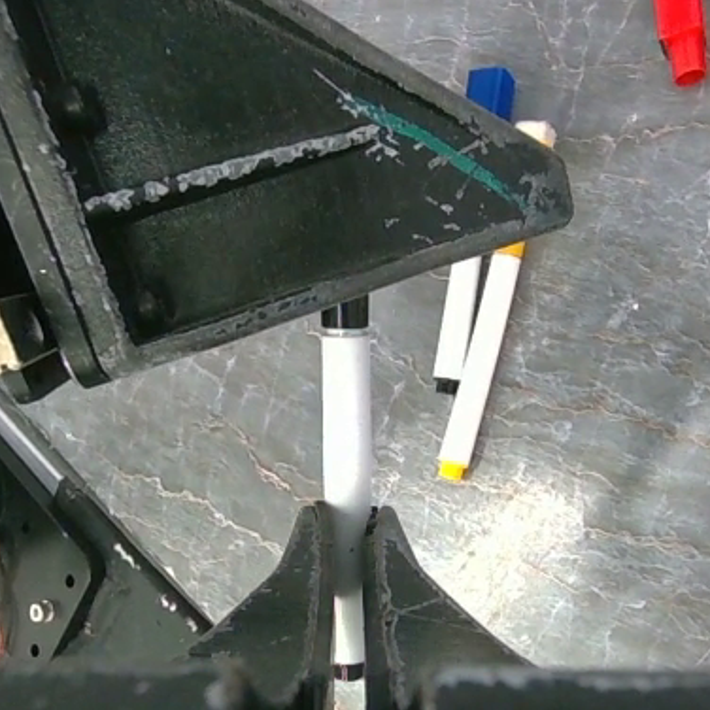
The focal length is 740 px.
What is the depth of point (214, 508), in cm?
29.5
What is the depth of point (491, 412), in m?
0.238
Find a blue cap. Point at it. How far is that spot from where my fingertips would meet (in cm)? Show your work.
Where the fingertips would meet: pixel (353, 531), depth ≈ 14.9 cm
Blue cap: pixel (490, 85), depth ≈ 23.1 cm
Forward = object depth - fingertip depth = 23.1 - 14.9 = 8.2 cm
Right of the fingertips ≈ 4.2 cm
Down from the fingertips ≈ -13.1 cm
Total distance = sqrt(forward^2 + right^2 + down^2) = sqrt(8.2^2 + 4.2^2 + (-13.1)^2) = 16.0 cm
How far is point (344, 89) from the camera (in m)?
0.114
